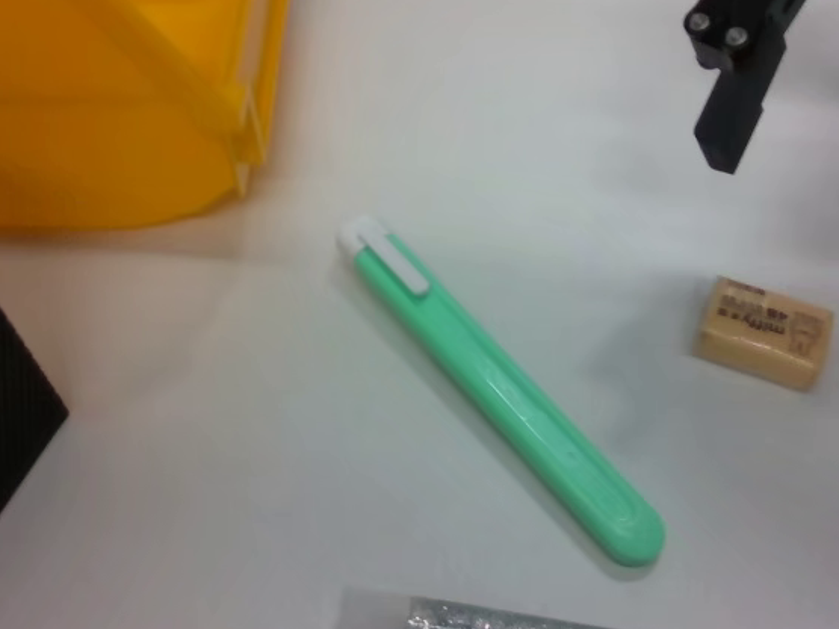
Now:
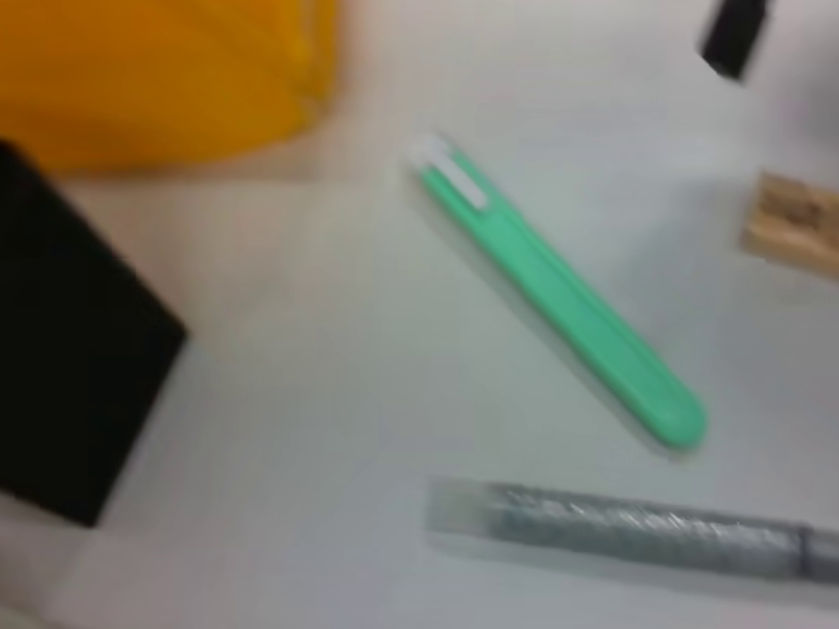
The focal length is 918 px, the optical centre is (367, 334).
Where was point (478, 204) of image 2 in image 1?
[415, 288]
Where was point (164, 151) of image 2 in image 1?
[69, 213]
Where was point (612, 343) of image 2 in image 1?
[560, 441]
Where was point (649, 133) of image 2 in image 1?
[596, 237]
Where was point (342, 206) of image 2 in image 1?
[264, 286]
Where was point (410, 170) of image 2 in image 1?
[343, 251]
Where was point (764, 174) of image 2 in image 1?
[722, 280]
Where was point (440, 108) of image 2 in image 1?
[378, 198]
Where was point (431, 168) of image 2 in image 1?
[365, 248]
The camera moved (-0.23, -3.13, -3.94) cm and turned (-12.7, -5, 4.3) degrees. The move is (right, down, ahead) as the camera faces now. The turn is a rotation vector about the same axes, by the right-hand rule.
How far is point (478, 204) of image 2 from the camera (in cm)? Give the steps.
In image 1: (415, 288)
Lens distortion: small
Corrected for the turn = (415, 288) rotated by (12.7, 5, -4.3) degrees = (488, 70)
Shift in y = 70 - 204 = -134 px
Pixels from centre = 70 - 334 = -264 px
Depth = (focal length * move down - pixels from centre * move ahead) / shift = (918 * (-3.13) - (-264) * (-3.94)) / (-134) = (-2873.34 - 1040.16) / (-134) = -3913.5 / (-134) = 29.2 cm
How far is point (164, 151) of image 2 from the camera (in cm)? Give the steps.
In image 1: (69, 213)
Lens distortion: small
Corrected for the turn = (69, 213) rotated by (12.7, 5, -4.3) degrees = (126, 23)
Shift in y = 23 - 151 = -128 px
Pixels from centre = 23 - 334 = -311 px
Depth = (focal length * move down - pixels from centre * move ahead) / shift = (918 * (-3.13) - (-311) * (-3.94)) / (-128) = (-2873.34 - 1225.34) / (-128) = -4098.68 / (-128) = 32.0 cm
